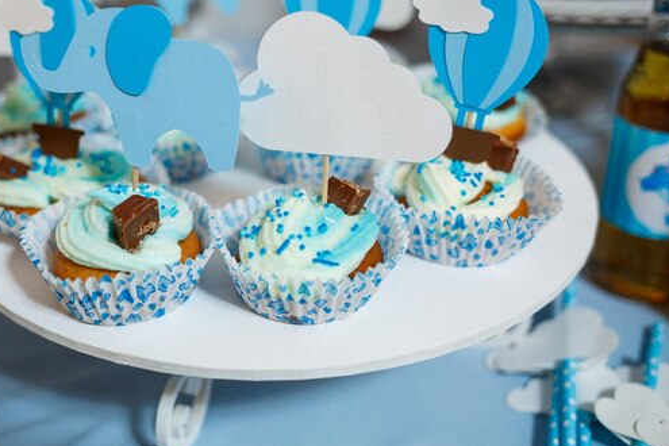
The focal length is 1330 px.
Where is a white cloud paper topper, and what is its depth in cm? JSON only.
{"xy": [338, 95], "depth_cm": 46.8}
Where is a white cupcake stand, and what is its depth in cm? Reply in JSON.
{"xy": [288, 349], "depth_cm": 45.9}
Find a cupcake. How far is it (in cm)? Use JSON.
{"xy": [39, 179], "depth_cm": 53.7}
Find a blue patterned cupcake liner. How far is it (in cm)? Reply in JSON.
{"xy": [15, 146], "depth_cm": 59.6}
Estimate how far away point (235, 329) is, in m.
0.472
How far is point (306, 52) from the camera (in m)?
0.468
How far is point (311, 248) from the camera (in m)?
0.472
